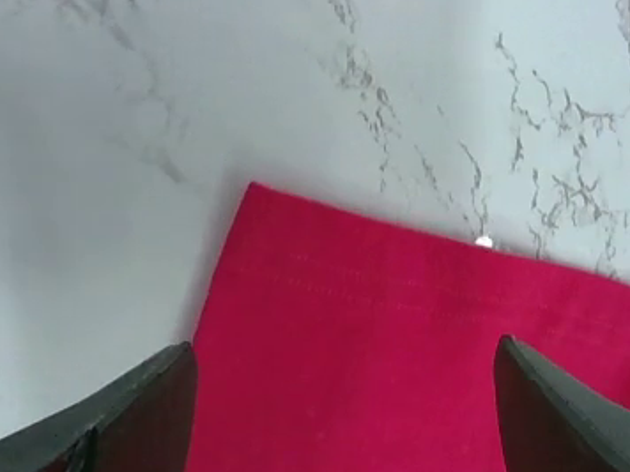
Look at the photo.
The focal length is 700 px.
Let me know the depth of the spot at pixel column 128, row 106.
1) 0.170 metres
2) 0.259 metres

1

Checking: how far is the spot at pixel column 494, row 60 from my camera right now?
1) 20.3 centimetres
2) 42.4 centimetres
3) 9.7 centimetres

1

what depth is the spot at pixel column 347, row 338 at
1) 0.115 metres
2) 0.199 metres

2

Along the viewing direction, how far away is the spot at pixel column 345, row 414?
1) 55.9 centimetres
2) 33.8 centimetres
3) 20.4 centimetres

3

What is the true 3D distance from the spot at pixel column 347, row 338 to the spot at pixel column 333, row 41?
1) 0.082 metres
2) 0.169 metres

1

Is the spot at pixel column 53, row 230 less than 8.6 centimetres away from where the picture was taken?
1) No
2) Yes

1

